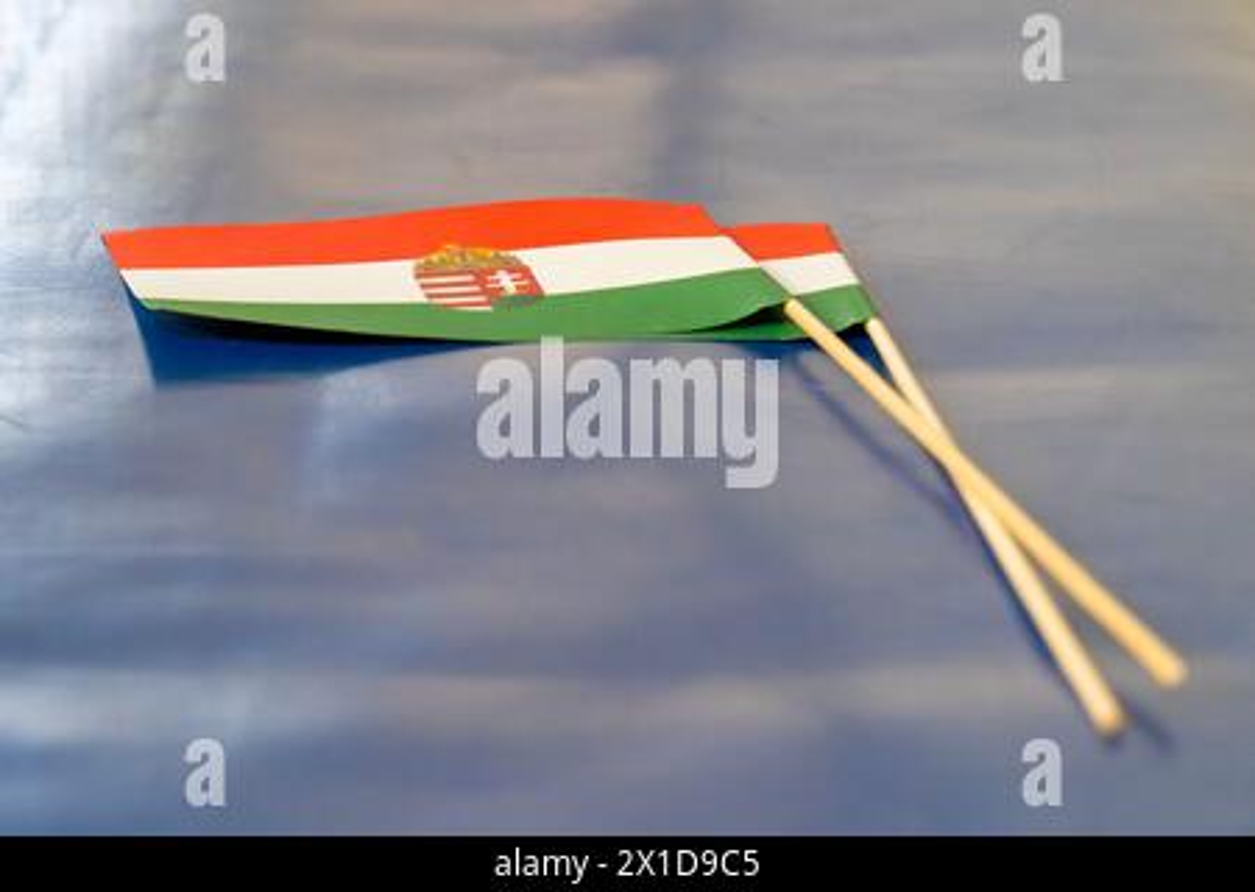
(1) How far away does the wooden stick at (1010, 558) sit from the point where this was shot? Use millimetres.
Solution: about 586 millimetres
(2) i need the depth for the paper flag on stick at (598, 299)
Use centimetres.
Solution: about 66.4 centimetres
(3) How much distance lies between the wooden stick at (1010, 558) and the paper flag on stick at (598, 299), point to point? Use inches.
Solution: about 5.6 inches
